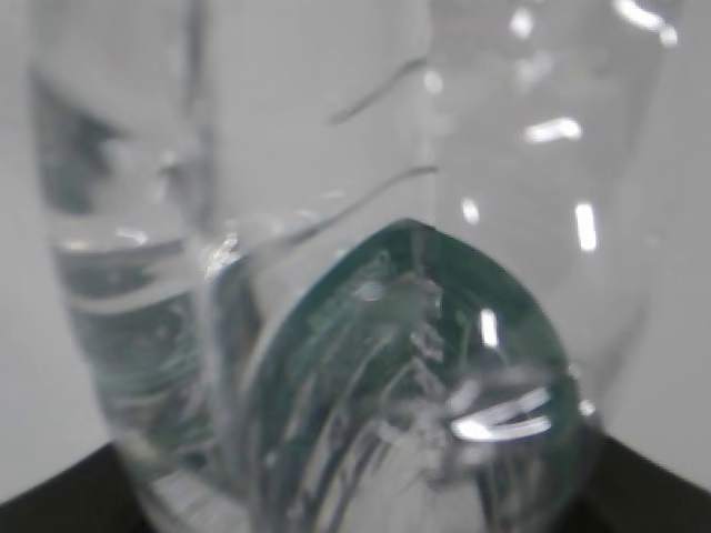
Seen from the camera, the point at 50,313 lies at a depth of 33.4 centimetres.
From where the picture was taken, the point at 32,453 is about 32.9 centimetres away.
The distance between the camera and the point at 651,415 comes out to 27.1 centimetres.
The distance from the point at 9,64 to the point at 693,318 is 37.8 centimetres.
